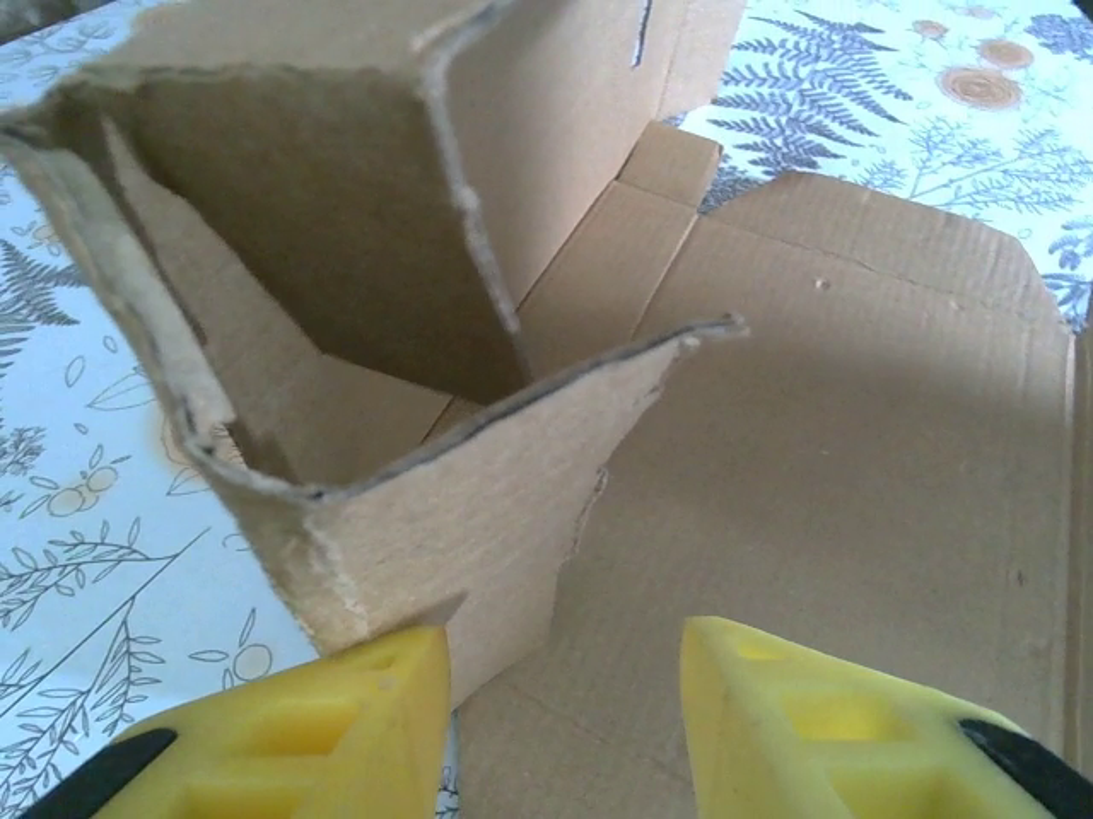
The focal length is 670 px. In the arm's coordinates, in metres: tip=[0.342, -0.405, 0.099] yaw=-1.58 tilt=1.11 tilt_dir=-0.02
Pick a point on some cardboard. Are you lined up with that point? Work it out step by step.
Cardboard: at (366, 178)
Spot straight below the gripper: (561, 758)
Error right in the image ≈ -0.015 m
Error up in the image ≈ 0.014 m
Image right, in the arm's axes = (cos(yaw), sin(yaw)) = (cos(-1.58), sin(-1.58)) = (-0.009, -1.000)
Image up, in the arm's axes = (-sin(yaw), cos(yaw)) = (1.000, -0.009)
Move = error right · image right + error up · image up = -0.015 · (-0.009, -1.000) + 0.014 · (1.000, -0.009) = (0.014, 0.015) m
Target = tip + move = (0.342, -0.405) + (0.014, 0.015) = (0.356, -0.390) m
Length of the move = √(0.014² + 0.015²) = 0.021 m
Lined up (within 0.02 m)? 0.021 ≥ 0.02, so no
